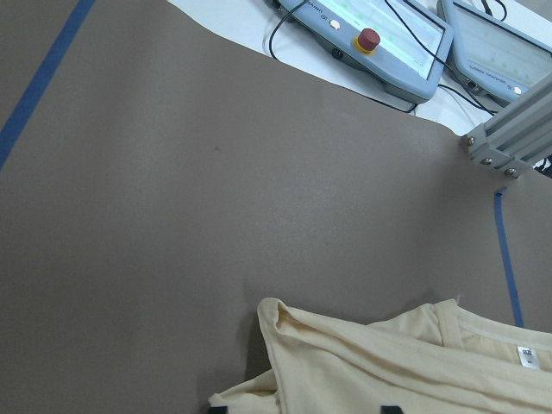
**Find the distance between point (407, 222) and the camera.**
about 13.2 in

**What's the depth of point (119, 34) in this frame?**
about 11.9 in

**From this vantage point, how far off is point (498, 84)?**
about 26.5 in

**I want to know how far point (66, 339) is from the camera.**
about 7.9 in

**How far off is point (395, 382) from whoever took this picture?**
about 10.4 in

